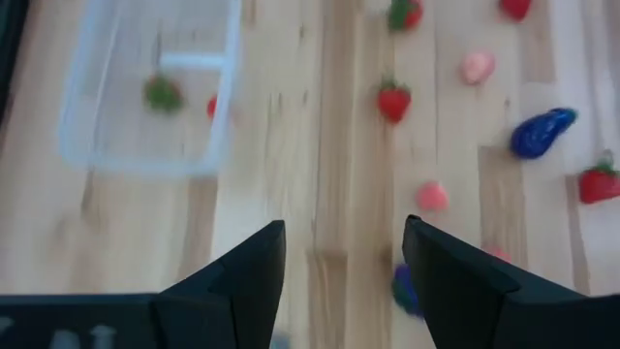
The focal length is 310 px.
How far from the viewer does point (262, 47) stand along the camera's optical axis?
334 millimetres

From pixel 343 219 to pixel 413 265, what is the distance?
0.209 meters

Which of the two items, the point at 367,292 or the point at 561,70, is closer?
the point at 367,292

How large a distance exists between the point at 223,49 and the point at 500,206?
1.071 feet

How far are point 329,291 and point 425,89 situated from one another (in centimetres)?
22.6

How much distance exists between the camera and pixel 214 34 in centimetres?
33.5

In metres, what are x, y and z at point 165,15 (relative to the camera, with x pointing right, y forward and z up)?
(-0.161, 0.338, 0.176)

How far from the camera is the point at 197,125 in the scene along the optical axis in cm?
31.7

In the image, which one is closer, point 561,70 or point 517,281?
point 517,281

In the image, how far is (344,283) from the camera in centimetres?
29.3

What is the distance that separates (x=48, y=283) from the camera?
28.7cm

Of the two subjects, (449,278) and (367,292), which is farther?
(367,292)

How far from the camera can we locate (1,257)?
0.290 m

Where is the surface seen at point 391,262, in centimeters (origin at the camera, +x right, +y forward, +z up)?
(7.5, 29.7, -8.0)

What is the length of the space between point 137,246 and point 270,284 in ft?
0.866

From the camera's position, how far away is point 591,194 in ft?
0.997

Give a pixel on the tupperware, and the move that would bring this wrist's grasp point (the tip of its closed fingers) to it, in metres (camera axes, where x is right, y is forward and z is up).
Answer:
[145, 97], offset (-0.182, 0.210, 0.101)

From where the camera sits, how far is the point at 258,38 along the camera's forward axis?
13.23 inches
